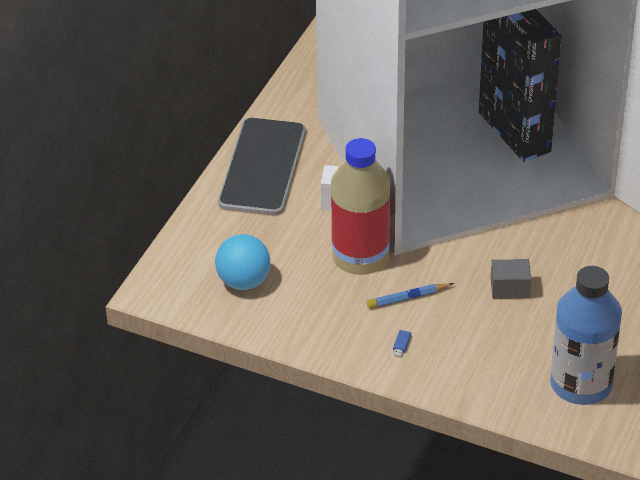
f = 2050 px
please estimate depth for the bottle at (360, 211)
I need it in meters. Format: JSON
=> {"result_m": 2.05}
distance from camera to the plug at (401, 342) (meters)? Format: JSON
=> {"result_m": 2.04}
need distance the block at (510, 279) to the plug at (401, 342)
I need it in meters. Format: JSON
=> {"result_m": 0.13}
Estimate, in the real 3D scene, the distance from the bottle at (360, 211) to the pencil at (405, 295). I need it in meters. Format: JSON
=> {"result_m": 0.10}
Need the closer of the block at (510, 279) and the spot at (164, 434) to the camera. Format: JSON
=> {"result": "block at (510, 279)"}
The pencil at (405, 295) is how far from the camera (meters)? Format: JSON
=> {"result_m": 2.08}
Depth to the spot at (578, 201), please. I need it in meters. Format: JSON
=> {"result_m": 2.18}
